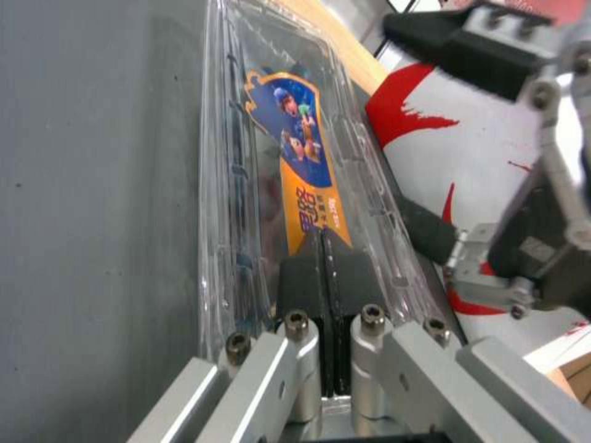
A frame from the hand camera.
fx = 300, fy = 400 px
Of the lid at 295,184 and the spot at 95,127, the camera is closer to the spot at 95,127.
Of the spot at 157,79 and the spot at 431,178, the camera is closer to the spot at 157,79.
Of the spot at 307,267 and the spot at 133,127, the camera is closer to the spot at 307,267.
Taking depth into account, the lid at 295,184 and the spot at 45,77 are 4.8 inches apart.
